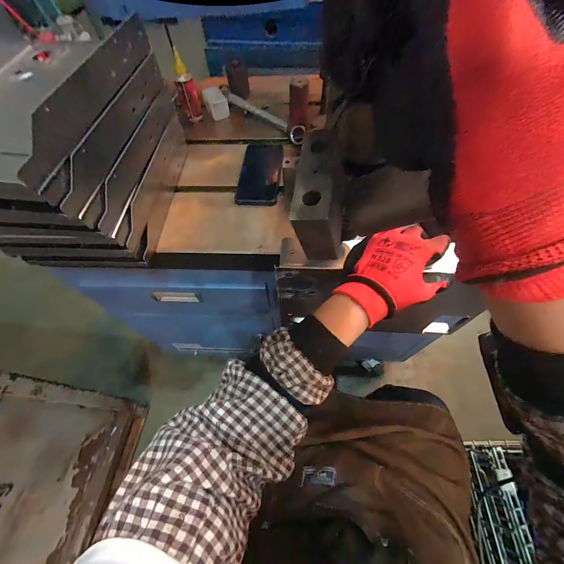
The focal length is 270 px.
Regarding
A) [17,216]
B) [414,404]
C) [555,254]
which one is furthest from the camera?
[414,404]

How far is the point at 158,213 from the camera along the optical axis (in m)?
0.462

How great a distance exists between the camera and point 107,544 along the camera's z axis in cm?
16.0

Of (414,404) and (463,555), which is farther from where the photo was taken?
(414,404)

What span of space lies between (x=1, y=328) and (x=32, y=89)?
1336mm

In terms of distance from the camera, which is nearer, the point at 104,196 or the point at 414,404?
the point at 104,196

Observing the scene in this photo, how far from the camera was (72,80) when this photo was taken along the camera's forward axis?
0.959 ft

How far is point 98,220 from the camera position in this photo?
33.8cm

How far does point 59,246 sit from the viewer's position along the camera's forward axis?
1.339 ft

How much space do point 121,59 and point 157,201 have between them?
18.8cm

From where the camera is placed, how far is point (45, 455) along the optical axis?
62.9 cm

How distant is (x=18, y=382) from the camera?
0.535m

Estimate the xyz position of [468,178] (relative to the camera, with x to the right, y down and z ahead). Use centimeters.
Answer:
(6.0, -3.3, 8.7)

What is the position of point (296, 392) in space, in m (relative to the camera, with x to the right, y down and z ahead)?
(0.014, 0.106, 0.256)

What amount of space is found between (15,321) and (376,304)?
1732 mm

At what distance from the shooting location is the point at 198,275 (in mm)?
515

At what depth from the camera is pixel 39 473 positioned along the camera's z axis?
0.622 m

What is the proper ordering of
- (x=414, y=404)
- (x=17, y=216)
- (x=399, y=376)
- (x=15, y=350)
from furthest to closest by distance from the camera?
(x=15, y=350)
(x=399, y=376)
(x=414, y=404)
(x=17, y=216)

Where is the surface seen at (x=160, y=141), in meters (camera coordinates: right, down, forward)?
(-0.209, -0.243, 0.462)

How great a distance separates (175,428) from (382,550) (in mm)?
258

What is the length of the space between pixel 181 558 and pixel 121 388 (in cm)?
112.3

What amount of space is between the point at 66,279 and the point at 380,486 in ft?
2.223

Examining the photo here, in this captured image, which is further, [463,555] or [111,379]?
[111,379]
